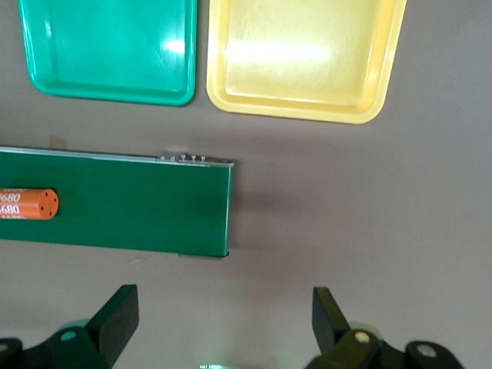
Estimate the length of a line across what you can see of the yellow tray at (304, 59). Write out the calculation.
Physical span ≈ 26.5 cm
Edges: (208, 56), (392, 62)
Span in the image = √((392 - 208)² + (62 - 56)²) = 184 px
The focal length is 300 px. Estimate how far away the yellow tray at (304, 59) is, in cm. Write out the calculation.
Depth = focal length × physical span / span in the image = 300 × 26.5 / 184 = 43.2 cm
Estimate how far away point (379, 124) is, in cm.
47.6
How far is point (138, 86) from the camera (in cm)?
46.9
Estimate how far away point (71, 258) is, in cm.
57.4
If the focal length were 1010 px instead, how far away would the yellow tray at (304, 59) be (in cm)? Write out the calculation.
Depth = focal length × physical span / span in the image = 1010 × 26.5 / 184 = 145.5 cm
